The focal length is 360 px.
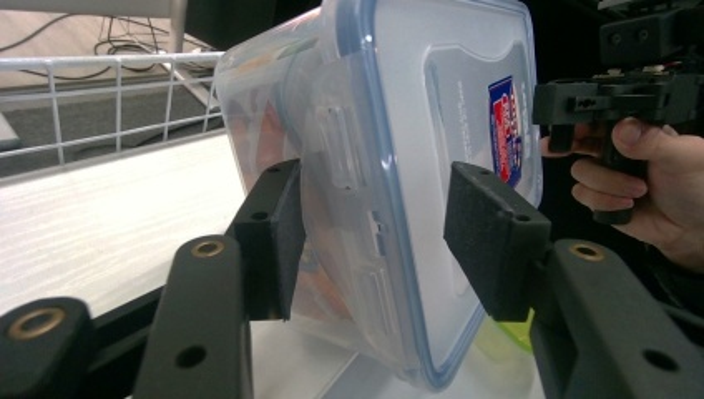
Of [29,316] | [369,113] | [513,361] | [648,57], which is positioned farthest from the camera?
[513,361]

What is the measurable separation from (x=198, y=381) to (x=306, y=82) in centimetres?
9.0

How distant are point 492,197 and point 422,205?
4.2 centimetres

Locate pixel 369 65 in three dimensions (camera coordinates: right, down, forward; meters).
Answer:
(0.005, -0.036, 0.098)

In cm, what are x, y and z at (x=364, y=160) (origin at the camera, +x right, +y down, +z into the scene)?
(0.4, -1.2, 10.6)

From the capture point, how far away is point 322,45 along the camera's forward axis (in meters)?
0.104

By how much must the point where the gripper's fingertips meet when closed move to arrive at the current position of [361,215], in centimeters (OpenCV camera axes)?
(-0.7, 0.3, 0.5)

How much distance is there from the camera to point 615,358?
0.048m

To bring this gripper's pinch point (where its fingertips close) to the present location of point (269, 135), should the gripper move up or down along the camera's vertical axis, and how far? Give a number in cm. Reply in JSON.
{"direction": "up", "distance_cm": 2.7}

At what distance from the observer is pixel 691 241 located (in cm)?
24.5

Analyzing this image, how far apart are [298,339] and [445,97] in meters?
0.282

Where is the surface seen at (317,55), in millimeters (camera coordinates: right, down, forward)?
(-10, -43, 107)

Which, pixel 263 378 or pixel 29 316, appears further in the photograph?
pixel 263 378

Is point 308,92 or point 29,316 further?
point 308,92

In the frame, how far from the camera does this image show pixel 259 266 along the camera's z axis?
82 mm

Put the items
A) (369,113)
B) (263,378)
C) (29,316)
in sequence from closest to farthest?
(29,316)
(369,113)
(263,378)

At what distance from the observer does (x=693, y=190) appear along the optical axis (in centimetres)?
22.2

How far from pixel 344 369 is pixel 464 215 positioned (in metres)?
0.298

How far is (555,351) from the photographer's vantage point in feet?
0.224

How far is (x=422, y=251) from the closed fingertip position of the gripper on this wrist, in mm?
27

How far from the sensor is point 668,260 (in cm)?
27.4

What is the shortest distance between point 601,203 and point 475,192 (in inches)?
9.03

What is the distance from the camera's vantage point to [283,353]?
1.100 ft

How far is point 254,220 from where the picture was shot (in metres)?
0.081

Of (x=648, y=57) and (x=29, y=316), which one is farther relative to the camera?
(x=648, y=57)

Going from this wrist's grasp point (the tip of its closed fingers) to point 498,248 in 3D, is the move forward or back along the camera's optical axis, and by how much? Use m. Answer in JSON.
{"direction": "back", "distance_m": 0.029}

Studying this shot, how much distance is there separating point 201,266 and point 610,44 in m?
0.304
